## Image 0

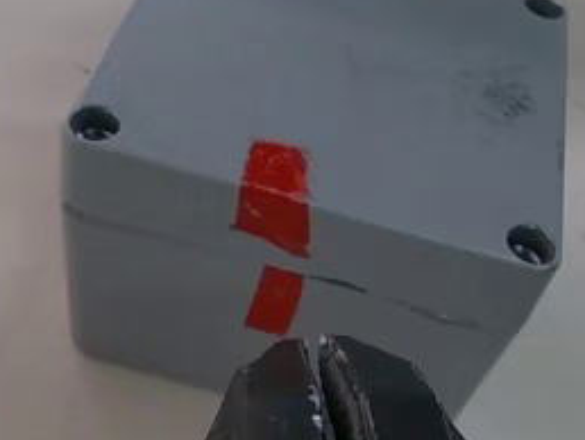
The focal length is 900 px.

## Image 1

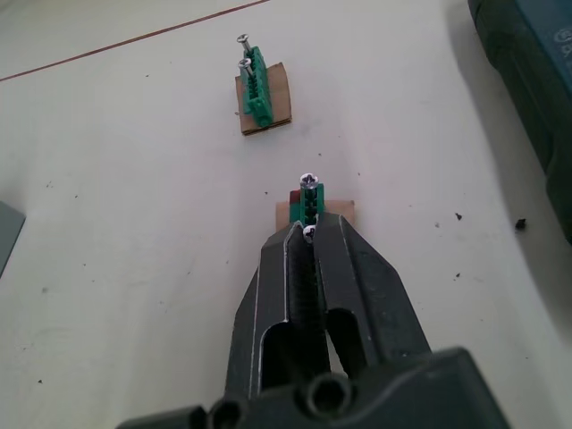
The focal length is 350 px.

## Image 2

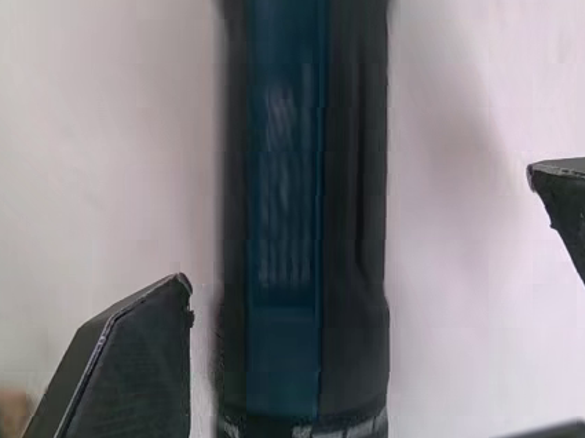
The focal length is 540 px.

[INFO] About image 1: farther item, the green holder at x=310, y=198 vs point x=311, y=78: point x=311, y=78
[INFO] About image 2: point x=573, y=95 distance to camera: 0.116 meters
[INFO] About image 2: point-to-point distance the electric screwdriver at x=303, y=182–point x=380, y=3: 0.037 meters
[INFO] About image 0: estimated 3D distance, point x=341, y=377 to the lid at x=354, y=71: 0.080 meters
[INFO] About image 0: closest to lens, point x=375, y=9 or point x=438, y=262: point x=438, y=262
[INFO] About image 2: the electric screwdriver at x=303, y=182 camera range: 0.094 meters
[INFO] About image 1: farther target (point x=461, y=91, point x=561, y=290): point x=461, y=91
